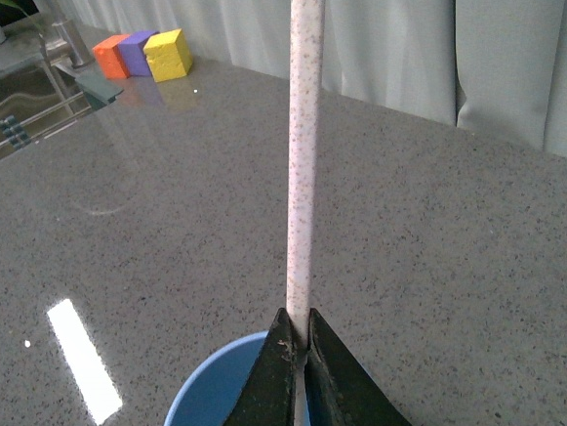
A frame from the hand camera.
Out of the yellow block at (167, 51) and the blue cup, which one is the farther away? the yellow block
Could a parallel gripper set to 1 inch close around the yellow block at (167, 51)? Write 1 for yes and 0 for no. 0
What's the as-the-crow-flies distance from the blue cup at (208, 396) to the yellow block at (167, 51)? roughly 26.2 inches
